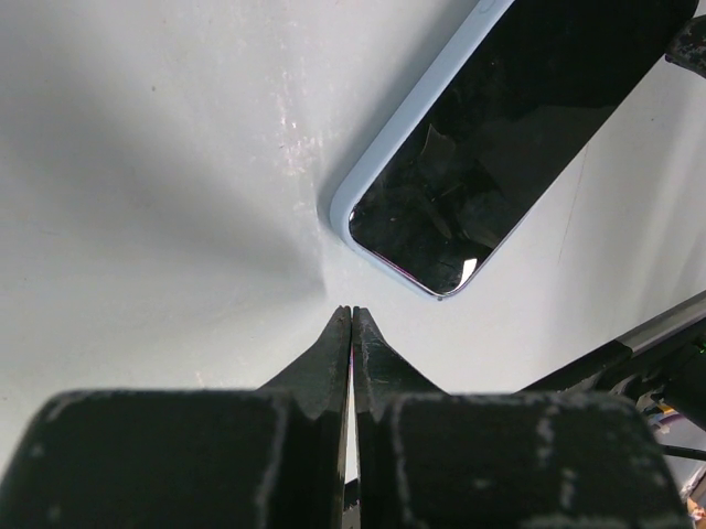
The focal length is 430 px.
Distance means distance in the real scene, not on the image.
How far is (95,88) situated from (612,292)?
28.6 cm

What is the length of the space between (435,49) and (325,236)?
70 millimetres

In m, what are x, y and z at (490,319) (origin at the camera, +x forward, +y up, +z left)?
(0.220, -0.029, -0.068)

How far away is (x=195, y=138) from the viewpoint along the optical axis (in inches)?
4.57

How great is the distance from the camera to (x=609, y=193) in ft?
0.712

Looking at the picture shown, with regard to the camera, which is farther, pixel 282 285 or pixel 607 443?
pixel 282 285

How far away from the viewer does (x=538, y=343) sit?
25.6cm

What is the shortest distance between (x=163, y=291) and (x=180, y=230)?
21 mm

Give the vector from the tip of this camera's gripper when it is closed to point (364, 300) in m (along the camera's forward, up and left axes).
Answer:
(0.023, 0.003, -0.005)

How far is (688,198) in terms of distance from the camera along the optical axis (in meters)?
0.258

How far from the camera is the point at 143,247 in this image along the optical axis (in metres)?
0.123

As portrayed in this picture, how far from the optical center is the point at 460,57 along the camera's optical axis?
0.131 metres

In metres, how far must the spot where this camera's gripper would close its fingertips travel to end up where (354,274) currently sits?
0.020

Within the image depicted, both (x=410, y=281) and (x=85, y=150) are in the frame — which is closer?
(x=85, y=150)

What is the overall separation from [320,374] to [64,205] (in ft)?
0.260

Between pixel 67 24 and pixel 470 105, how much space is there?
0.110m

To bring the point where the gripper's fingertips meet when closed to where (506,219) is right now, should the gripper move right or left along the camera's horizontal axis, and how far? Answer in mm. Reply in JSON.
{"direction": "right", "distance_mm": 62}

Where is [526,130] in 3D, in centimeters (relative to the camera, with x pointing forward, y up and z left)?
(15.5, 4.8, -6.2)

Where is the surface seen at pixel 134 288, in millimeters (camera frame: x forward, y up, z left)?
(127, -8, 66)

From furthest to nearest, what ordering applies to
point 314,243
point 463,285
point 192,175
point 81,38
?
1. point 463,285
2. point 314,243
3. point 192,175
4. point 81,38

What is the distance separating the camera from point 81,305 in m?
0.123

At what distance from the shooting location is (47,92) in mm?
98

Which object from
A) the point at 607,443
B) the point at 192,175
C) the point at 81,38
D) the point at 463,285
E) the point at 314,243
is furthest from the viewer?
the point at 463,285

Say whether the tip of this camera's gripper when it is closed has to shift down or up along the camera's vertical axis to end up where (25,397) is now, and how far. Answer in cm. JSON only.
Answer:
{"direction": "down", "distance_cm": 2.3}

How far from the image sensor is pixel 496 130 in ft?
0.492

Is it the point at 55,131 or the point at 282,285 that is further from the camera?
the point at 282,285

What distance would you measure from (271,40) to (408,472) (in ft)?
0.373
